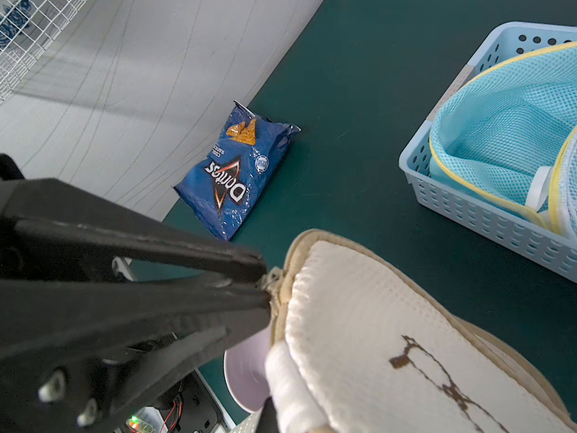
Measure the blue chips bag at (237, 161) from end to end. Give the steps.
Real size ≈ 20.1 cm
Opposite edges: (198, 218), (267, 120)
Size in pixels = √((267 - 198)² + (218 - 120)²) = 120 px
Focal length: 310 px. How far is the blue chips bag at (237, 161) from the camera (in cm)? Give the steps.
Depth = focal length × real size / size in pixels = 310 × 20.1 / 120 = 51.9 cm
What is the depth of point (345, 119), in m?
0.541
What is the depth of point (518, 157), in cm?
36.5
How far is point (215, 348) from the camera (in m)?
0.111
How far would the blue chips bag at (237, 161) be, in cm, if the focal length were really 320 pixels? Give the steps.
Depth = focal length × real size / size in pixels = 320 × 20.1 / 120 = 53.6 cm
